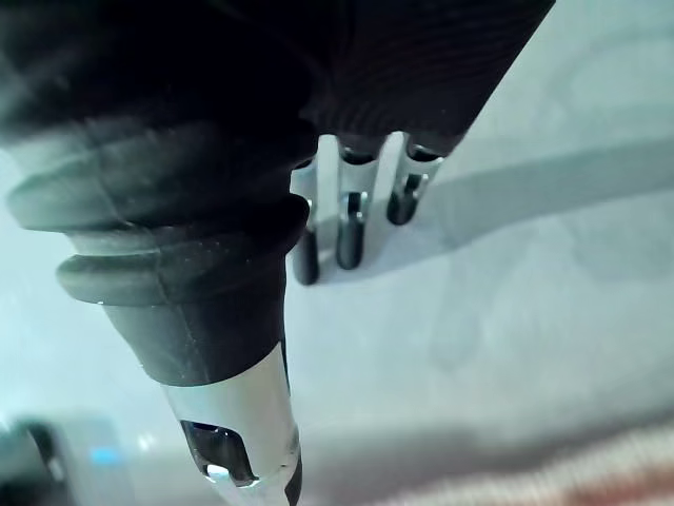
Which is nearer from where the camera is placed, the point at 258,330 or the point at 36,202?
the point at 36,202

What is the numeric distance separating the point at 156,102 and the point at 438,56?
0.058m

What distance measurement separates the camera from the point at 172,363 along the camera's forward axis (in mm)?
67

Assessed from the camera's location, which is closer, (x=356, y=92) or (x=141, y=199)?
(x=141, y=199)

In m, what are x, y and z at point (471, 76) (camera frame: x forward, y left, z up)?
(0.073, -0.033, 0.044)

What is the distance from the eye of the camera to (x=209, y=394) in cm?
7.2

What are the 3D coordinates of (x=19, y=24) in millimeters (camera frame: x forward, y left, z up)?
(33, 33, 26)

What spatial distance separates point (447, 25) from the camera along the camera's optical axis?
63 millimetres

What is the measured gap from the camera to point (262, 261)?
6.2 centimetres

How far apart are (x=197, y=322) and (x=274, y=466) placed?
62mm

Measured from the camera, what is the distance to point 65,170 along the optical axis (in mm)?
44

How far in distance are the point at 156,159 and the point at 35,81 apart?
0.015 metres

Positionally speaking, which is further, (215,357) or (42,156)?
(215,357)

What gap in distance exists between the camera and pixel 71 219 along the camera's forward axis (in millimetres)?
49

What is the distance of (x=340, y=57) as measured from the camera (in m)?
0.060

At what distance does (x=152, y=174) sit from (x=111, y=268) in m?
0.019

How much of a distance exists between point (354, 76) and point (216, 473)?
107mm

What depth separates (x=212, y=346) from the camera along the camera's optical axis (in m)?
0.066

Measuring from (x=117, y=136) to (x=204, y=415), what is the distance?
0.063 m

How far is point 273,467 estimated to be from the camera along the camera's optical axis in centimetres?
9.7

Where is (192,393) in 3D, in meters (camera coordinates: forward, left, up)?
(0.072, 0.031, -0.029)
